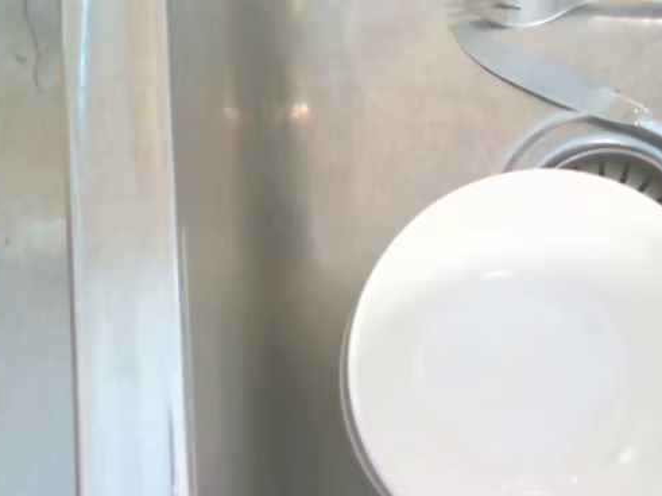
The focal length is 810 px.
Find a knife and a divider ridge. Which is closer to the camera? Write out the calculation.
Knife: at (599, 99), depth ≈ 42.9 cm
Divider ridge: at (120, 325), depth ≈ 21.9 cm
Compare the depths: 21.9 < 42.9
Answer: divider ridge
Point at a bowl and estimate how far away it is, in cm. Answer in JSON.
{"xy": [548, 371], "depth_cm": 33.2}
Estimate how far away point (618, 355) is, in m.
0.33
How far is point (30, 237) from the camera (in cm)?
42.6
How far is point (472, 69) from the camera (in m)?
0.43
